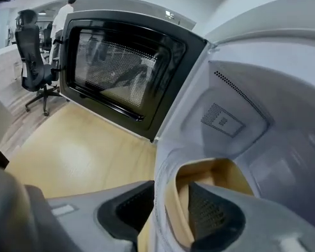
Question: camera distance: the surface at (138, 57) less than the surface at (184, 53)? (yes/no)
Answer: no

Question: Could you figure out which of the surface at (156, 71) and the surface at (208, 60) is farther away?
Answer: the surface at (156, 71)

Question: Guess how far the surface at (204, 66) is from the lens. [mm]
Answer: 139 mm

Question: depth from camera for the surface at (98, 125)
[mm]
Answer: 245 mm

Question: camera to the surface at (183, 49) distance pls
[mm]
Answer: 137 mm

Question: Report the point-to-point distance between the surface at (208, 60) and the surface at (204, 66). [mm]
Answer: 12 mm

